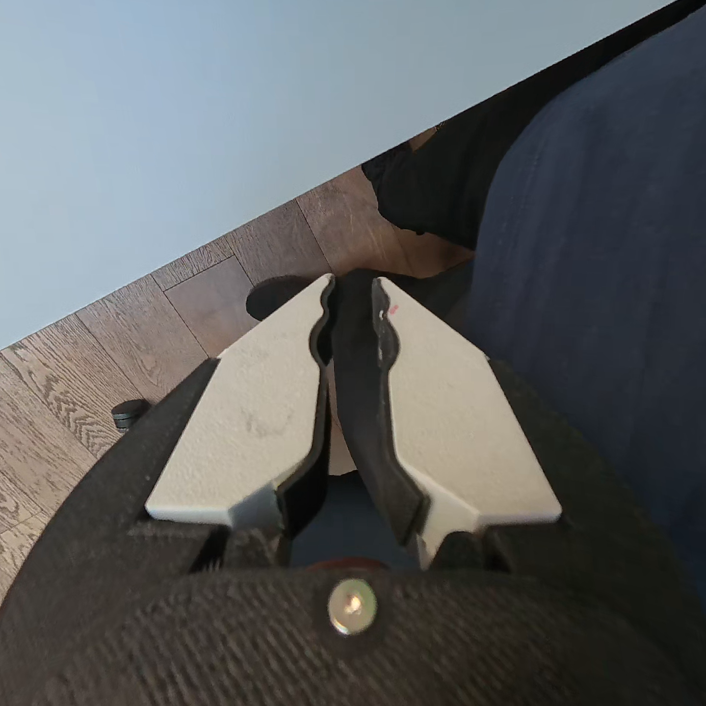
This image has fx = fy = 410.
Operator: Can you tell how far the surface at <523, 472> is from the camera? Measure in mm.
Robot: ~72 millimeters
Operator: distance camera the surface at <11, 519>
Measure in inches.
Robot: ~38.3 inches
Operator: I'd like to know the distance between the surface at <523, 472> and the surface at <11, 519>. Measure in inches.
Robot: ~49.2 inches
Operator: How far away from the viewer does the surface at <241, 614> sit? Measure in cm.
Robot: ~5.2 centimeters
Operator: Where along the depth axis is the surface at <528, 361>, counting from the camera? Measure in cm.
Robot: ~14.3 centimeters
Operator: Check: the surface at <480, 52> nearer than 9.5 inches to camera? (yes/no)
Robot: yes
